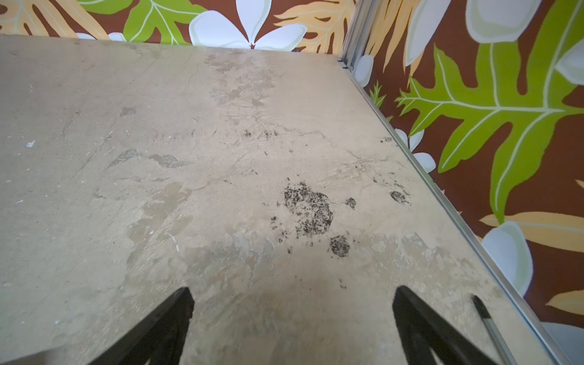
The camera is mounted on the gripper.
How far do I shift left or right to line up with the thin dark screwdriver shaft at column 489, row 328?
15.8 cm to the right
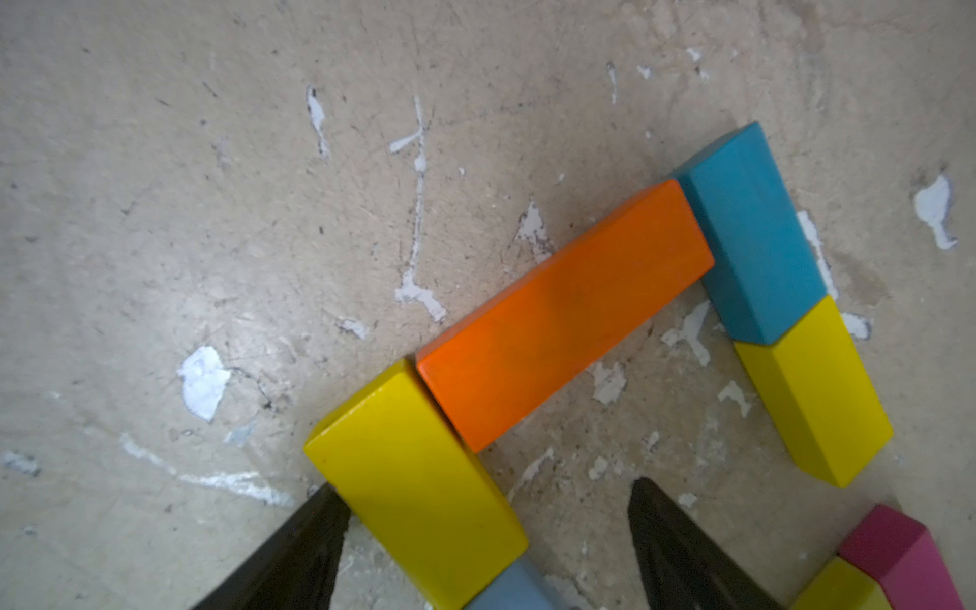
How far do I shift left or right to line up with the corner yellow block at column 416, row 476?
1.8 cm to the left
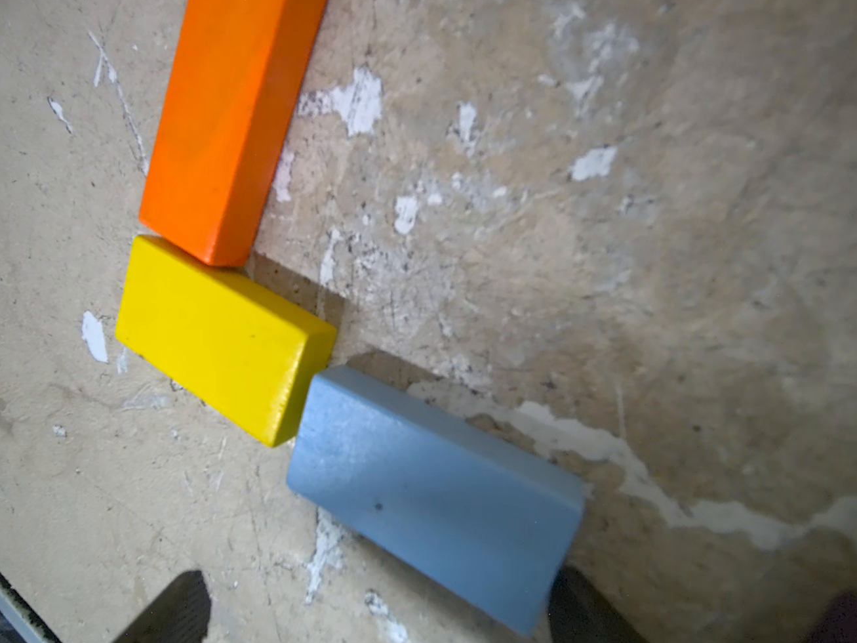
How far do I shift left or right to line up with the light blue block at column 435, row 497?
1.2 cm to the right
